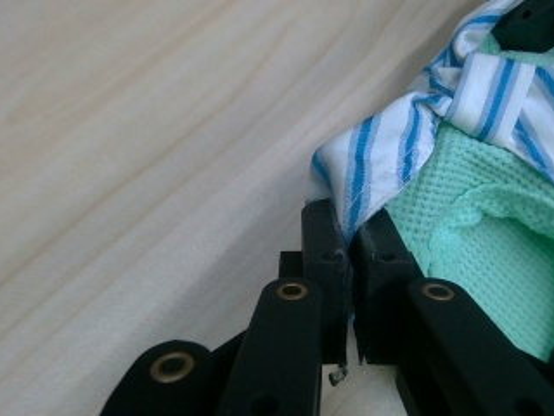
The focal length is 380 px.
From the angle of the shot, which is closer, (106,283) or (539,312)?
(539,312)

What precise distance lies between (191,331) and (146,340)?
0.046ft

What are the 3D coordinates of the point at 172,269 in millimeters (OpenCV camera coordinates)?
(-35, 21, 130)

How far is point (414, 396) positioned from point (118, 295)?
0.098 m

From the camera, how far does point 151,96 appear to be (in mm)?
156

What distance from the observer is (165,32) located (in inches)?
6.61

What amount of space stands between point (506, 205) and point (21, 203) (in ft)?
0.524

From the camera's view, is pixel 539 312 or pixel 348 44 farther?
pixel 348 44

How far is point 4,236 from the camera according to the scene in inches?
5.33

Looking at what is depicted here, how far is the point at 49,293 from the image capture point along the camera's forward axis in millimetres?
128

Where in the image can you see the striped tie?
(374, 163)

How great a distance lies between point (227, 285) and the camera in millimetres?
128

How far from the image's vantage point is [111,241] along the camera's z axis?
134 millimetres

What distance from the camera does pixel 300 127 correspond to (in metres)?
0.150

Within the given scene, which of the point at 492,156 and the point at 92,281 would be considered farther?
the point at 92,281

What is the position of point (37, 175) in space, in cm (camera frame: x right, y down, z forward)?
(-8.7, -1.2, 14.3)

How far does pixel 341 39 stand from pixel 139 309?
5.41 inches

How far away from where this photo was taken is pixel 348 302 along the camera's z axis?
82mm
